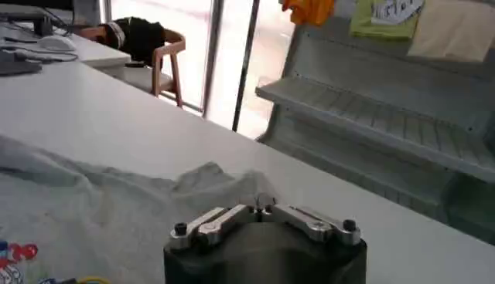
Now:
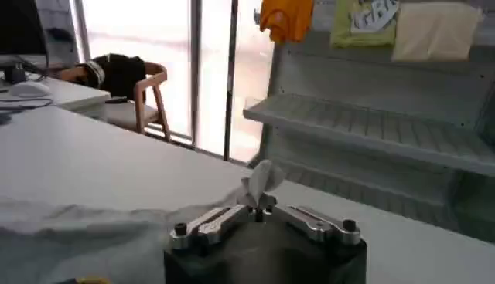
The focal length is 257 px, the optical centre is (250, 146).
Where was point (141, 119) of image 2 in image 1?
[156, 85]
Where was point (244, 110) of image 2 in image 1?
[257, 88]
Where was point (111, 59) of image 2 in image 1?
[132, 23]
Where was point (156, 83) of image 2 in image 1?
[174, 52]
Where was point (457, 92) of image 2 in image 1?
[470, 95]
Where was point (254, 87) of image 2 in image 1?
[269, 67]
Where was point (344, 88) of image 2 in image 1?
[358, 78]
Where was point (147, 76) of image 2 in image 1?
[166, 43]
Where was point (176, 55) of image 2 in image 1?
[196, 26]
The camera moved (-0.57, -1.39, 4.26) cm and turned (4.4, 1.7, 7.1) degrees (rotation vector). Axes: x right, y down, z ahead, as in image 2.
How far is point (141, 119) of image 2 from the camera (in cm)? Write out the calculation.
Same point in image 1: (156, 85)
Lens distortion: small
Corrected for the turn = (156, 85) rotated by (-4.4, -1.7, -7.1) degrees = (143, 117)
Parallax in x = 143 - 141 = 2 px, too small to triangulate
Depth: about 148.7 cm
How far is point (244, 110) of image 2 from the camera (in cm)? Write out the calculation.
Same point in image 1: (257, 88)
Lens distortion: small
Corrected for the turn = (257, 88) rotated by (-4.4, -1.7, -7.1) degrees = (243, 108)
Parallax in y = 108 - 110 = -2 px, too small to triangulate
Depth: about 107.6 cm
